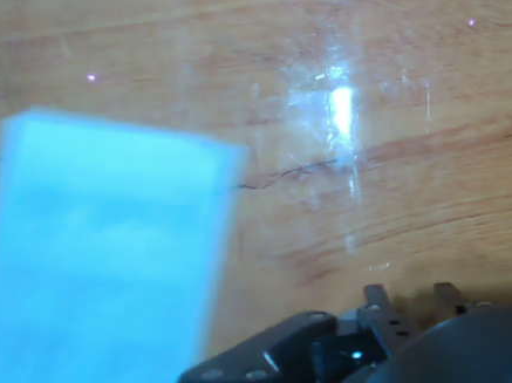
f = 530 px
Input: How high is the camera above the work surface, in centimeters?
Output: 45.5 centimeters.
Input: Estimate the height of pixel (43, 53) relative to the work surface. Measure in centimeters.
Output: 0.0 centimeters.
